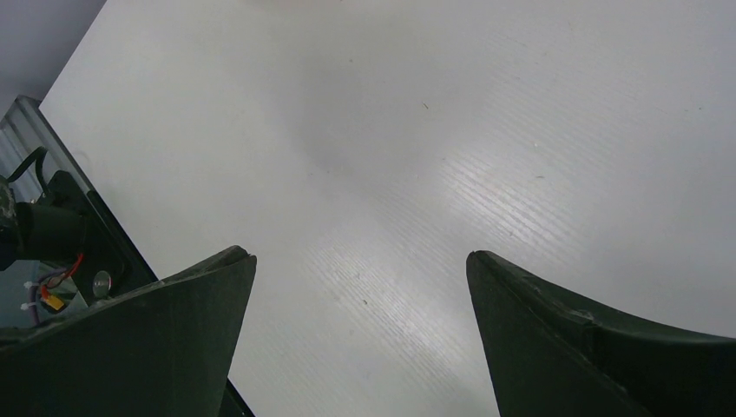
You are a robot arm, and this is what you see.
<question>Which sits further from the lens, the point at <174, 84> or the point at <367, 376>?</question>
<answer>The point at <174, 84></answer>
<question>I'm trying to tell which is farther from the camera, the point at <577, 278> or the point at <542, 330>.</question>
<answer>The point at <577, 278></answer>
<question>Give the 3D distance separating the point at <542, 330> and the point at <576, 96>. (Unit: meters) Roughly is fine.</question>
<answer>About 0.24 m</answer>
